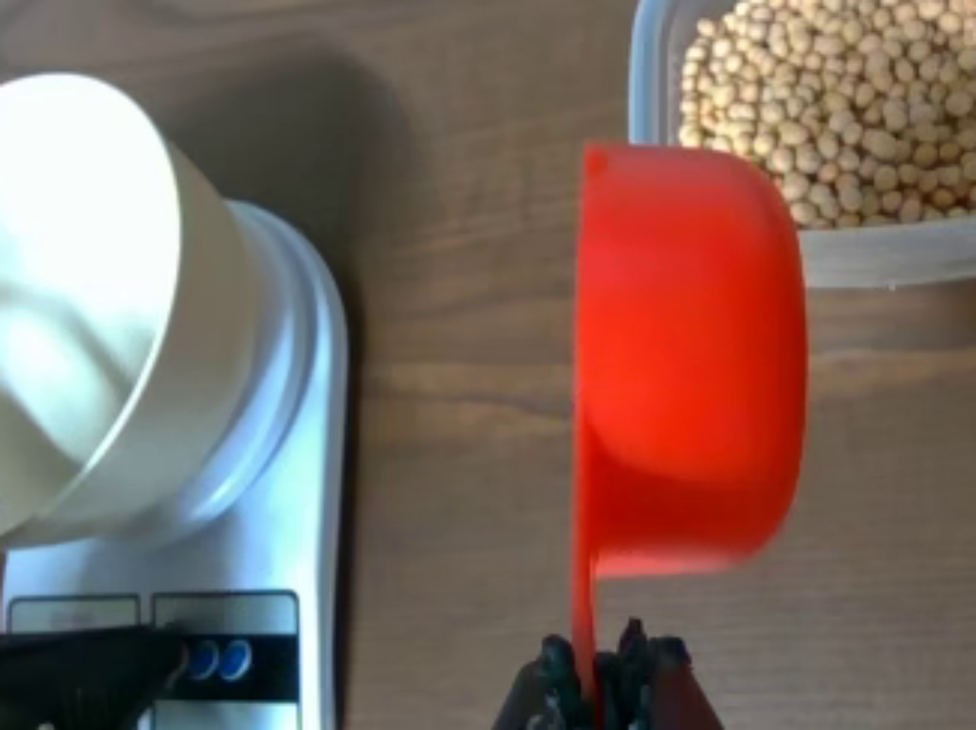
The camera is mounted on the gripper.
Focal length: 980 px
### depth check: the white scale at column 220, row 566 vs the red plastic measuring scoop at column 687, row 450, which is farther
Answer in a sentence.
That would be the white scale.

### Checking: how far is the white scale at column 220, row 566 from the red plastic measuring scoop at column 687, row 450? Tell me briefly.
roughly 30.4 centimeters

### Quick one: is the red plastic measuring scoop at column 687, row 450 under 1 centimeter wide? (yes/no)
no

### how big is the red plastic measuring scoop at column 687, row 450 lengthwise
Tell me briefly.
Somewhere around 4.5 centimeters.

